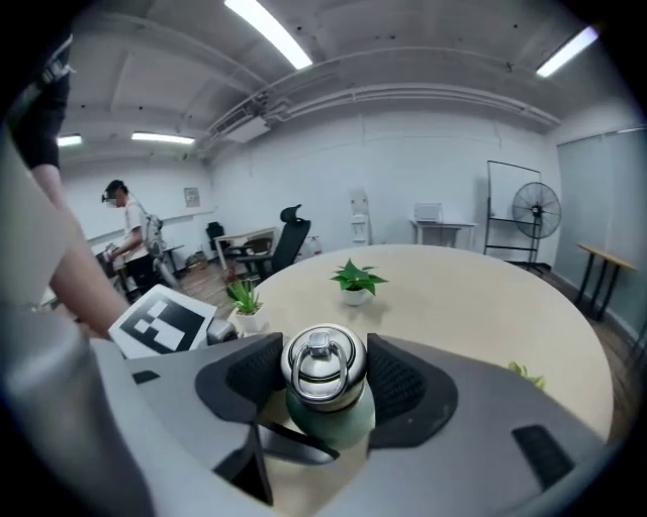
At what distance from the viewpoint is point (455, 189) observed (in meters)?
1.82

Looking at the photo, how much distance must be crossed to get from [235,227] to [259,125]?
2487 millimetres

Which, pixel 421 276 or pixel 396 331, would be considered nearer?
pixel 396 331

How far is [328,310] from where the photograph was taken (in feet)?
1.09

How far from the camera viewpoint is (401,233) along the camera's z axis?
2345 millimetres

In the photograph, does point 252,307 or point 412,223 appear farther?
point 412,223

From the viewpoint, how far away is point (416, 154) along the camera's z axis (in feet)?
6.20

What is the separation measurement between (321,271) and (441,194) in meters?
2.51

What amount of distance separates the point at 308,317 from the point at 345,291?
0.317ft

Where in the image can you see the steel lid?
[325,367]

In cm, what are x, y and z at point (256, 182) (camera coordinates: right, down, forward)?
(-153.3, -173.8, 300.1)

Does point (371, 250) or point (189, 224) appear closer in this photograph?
point (371, 250)

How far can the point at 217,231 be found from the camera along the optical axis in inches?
146.25

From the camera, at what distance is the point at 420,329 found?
0.790ft

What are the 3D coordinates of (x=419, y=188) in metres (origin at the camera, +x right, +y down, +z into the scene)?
(1.451, -1.127, 2.035)

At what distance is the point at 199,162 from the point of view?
118.64 inches

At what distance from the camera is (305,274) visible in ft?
1.77

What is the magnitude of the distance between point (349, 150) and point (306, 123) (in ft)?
3.38
